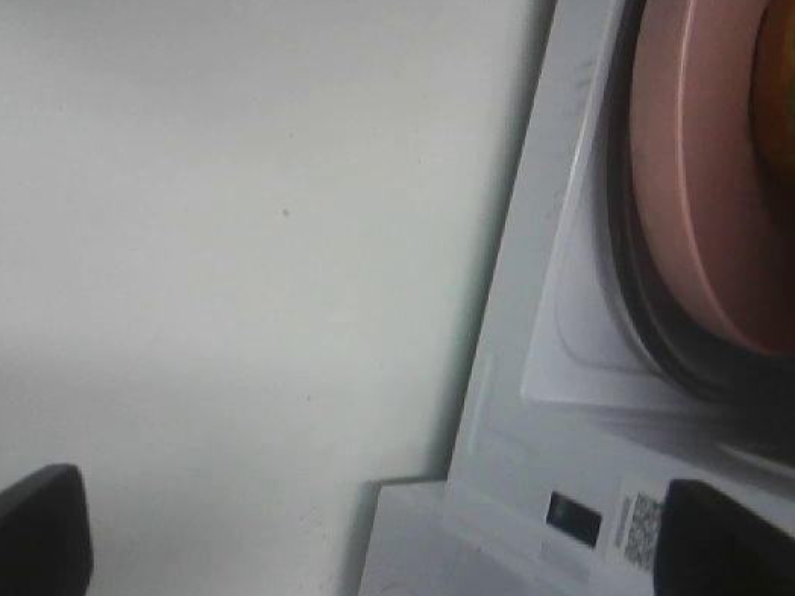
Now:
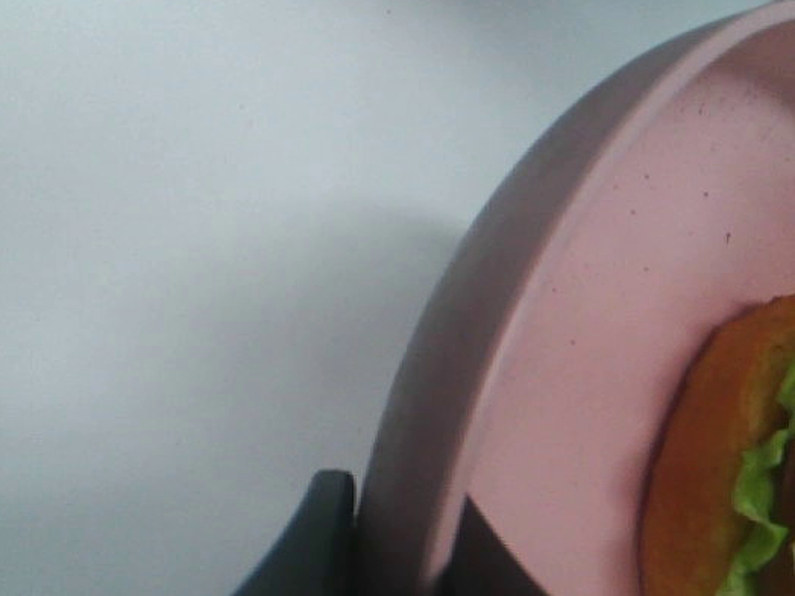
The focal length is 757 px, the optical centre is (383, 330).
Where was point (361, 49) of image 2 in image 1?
out of view
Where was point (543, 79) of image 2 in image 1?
[176, 109]
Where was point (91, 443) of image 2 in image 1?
out of view
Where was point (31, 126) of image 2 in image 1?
out of view
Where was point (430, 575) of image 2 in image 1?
moved
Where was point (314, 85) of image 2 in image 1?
out of view
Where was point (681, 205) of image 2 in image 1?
out of view
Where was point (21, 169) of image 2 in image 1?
out of view
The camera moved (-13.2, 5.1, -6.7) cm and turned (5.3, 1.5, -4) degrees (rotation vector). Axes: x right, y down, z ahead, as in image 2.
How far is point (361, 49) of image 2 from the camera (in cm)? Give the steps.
Same point in image 1: out of view, so can't triangulate
Depth by eye ≈ 25.7 cm
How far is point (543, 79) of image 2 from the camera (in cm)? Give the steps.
Same point in image 1: (176, 109)
Lens distortion: small
With the camera's turn undone = (176, 109) rotated by (-5.3, -1.5, 4) degrees = (173, 168)
Parallax in x = 173 - 543 = -370 px
Pixels from centre = 173 - 383 = -210 px
Depth = (focal length × move right - pixels from centre × move ahead) / parallax = (757 × (-13.2) - (-210) × (-6.7)) / (-370) = (-9992.4 - 1407) / (-370) = -11399.4 / (-370) = 30.8 cm
